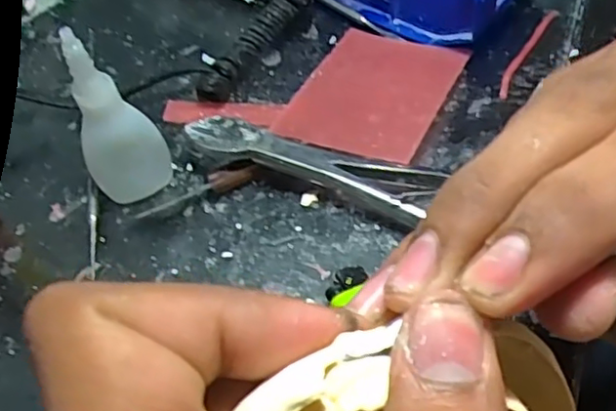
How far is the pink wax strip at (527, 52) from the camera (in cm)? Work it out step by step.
Endpoints: (552, 11), (498, 97)
Physical span ≈ 5.8 cm
Apparent span = √((552 − 498)² + (97 − 11)²) = 102 px
Focal length ≈ 630 px
Depth = focal length × physical span ÷ apparent span = 630 × 5.8 ÷ 102 = 35.8 cm
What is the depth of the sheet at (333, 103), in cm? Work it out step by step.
Endpoints: (167, 103), (418, 148)
Physical span ≈ 13.9 cm
Apparent span = √((418 − 167)² + (148 − 103)²) = 255 px
Depth = focal length × physical span ÷ apparent span = 630 × 13.9 ÷ 255 = 34.3 cm
